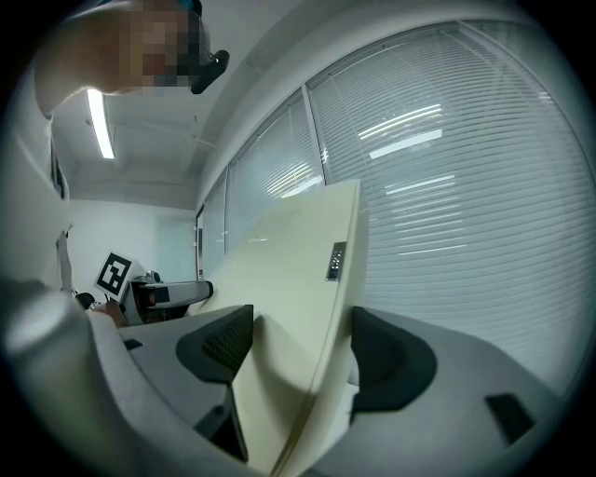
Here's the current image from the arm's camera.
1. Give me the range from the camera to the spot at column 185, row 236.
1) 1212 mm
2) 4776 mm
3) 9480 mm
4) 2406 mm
4
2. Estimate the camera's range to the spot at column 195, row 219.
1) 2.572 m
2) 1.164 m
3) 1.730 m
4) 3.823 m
1
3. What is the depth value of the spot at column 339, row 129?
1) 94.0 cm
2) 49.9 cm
2
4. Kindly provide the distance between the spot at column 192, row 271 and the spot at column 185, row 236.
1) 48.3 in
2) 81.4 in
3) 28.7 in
3
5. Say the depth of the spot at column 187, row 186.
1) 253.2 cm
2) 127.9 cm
1
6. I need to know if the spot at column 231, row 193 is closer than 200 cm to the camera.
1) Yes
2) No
1
